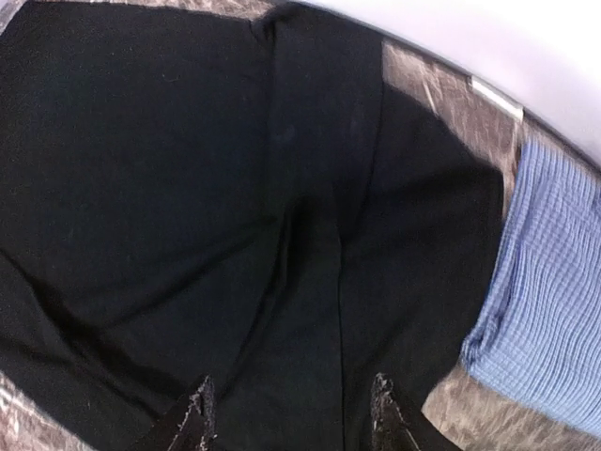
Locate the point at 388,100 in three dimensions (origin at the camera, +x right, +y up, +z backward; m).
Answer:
(0.074, 0.097, -0.227)

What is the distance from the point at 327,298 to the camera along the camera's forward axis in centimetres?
21.0

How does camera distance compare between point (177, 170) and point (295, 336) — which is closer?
point (295, 336)

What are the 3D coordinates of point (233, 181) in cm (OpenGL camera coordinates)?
(-4.2, 3.2, -22.9)

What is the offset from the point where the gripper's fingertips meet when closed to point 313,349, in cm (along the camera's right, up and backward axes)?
(1.4, -3.1, -11.2)

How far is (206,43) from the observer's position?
25.3 centimetres

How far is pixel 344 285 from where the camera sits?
0.689ft

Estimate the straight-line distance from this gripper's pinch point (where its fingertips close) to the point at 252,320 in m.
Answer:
0.12

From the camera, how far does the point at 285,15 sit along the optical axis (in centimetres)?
24.6

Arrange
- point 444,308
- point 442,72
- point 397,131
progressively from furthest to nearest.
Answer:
point 442,72
point 397,131
point 444,308

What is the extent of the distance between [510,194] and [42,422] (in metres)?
0.47

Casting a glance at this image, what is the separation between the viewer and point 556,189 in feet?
0.65

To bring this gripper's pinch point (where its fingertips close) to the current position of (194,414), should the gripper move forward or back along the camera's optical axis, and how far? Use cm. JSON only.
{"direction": "back", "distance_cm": 2.4}

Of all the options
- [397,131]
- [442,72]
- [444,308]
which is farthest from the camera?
[442,72]

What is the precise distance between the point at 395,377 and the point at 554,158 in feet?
0.75

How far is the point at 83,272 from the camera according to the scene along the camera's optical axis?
22.3 cm

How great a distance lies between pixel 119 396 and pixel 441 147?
0.31 metres

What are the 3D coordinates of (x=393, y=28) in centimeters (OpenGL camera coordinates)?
(9.8, 19.1, -26.0)

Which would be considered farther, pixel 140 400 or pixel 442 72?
pixel 442 72

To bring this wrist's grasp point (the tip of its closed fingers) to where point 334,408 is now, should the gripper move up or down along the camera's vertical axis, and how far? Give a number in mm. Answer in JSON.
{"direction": "down", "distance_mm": 72}

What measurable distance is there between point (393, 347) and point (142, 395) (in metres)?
0.19

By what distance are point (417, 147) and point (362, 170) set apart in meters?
0.04

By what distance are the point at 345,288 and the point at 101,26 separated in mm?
372

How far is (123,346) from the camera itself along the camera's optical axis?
21.0 cm

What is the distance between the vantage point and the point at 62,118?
0.824 ft

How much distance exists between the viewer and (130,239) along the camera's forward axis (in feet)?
0.74

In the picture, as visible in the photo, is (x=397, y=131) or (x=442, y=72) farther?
(x=442, y=72)
